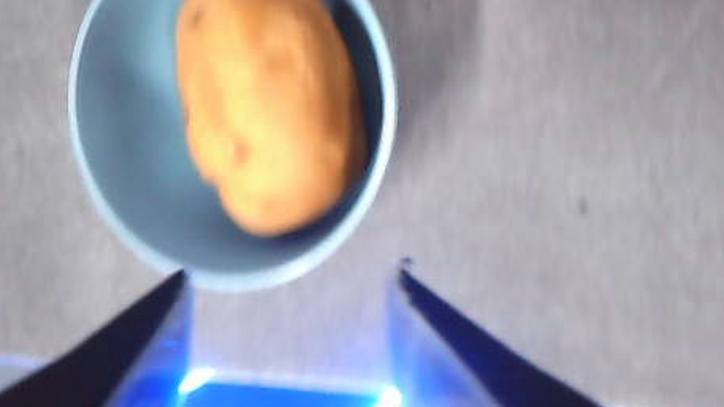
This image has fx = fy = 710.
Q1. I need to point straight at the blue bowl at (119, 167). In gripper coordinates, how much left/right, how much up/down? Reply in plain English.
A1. It's 65 mm left and 29 mm down in the gripper's frame.

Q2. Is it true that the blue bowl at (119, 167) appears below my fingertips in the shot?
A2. No.

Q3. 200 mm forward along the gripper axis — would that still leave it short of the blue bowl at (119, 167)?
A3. No.

